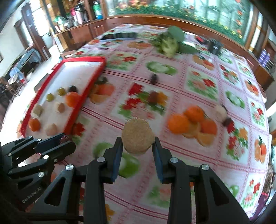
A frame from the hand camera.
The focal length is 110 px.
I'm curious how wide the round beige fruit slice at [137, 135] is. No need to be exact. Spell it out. three centimetres
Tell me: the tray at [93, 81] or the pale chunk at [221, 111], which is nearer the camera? the pale chunk
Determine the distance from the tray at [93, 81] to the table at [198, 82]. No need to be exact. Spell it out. twenty-six centimetres
